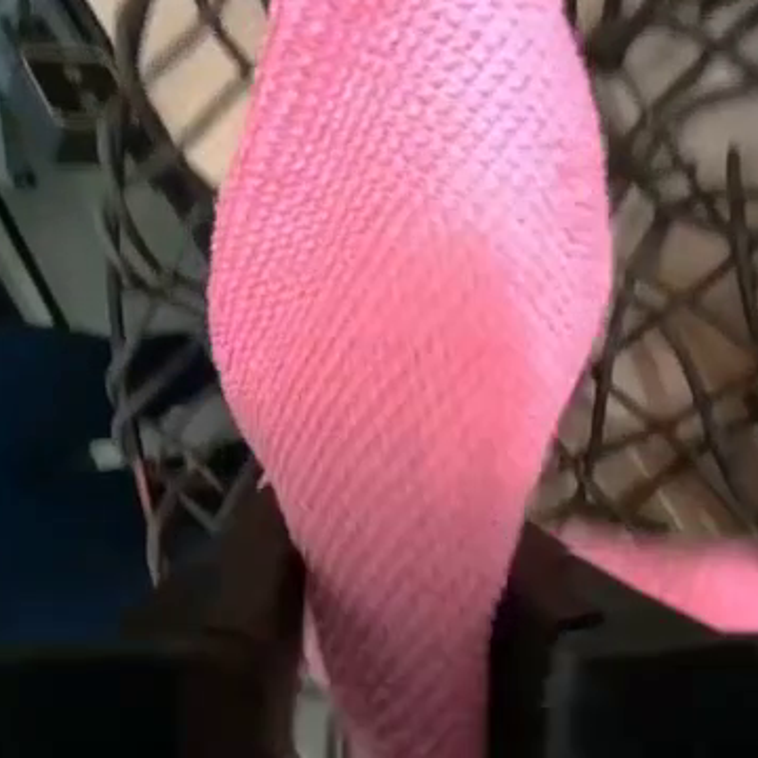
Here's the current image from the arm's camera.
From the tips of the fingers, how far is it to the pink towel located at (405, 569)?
30 millimeters
